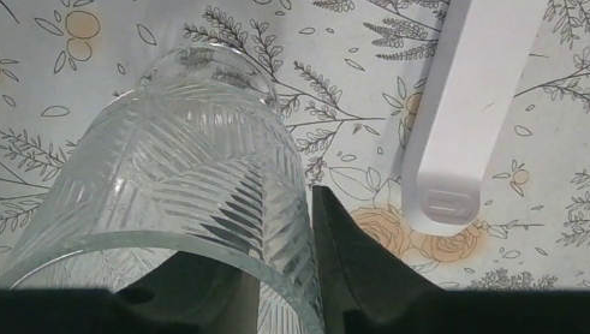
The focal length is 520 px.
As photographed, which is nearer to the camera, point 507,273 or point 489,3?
point 489,3

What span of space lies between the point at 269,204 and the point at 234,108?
0.039 meters

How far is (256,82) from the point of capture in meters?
0.210

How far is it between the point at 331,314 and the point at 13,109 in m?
0.178

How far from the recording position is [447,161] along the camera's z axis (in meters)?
0.209

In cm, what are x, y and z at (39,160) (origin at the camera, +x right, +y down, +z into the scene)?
(-10.9, -0.3, 22.0)

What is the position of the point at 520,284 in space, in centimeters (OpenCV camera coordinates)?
(11.6, 6.0, 26.9)

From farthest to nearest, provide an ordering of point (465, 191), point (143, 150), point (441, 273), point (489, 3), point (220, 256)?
point (441, 273), point (465, 191), point (489, 3), point (143, 150), point (220, 256)

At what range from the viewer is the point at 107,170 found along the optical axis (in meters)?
0.110

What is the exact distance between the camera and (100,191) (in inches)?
4.10

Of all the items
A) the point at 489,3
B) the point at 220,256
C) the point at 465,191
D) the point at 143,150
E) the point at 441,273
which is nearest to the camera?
the point at 220,256

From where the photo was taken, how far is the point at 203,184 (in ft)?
0.360

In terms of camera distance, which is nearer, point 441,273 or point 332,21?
point 332,21

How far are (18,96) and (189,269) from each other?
0.520ft

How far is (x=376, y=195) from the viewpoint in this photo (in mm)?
238

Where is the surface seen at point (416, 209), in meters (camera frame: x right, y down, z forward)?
(0.050, 0.017, 0.213)

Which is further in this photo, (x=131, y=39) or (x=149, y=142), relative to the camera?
(x=131, y=39)

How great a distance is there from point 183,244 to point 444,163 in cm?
14.1

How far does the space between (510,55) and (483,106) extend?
0.070 ft

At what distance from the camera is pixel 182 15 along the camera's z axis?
19.6 centimetres

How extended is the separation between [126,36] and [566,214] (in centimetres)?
21.7

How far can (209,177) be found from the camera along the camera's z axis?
113 mm

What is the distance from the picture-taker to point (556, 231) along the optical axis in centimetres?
25.5
